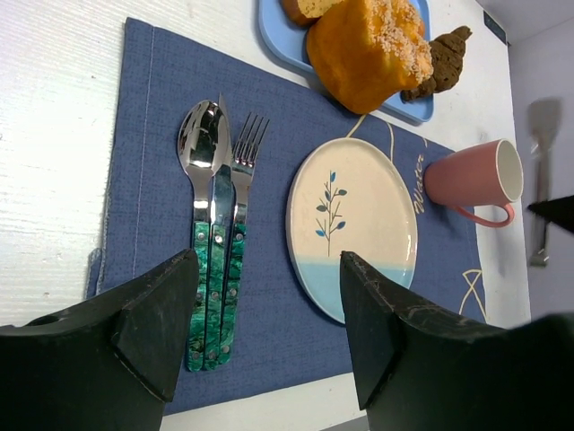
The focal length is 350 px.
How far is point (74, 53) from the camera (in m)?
0.248
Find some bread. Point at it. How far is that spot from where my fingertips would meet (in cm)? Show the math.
Where the fingertips would meet: at (267, 258), depth ≈ 14.9 cm
Bread: at (368, 48), depth ≈ 32.7 cm
Ahead = object depth − fingertip depth = 32.7 − 14.9 = 17.8 cm
Right of the fingertips ≈ 8.8 cm
Down from the fingertips ≈ -17.6 cm
Distance = √(ahead² + right² + down²) = √(17.8² + 8.8² + (-17.6)²) = 26.5 cm
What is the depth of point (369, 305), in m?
0.099
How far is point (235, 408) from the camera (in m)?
0.296
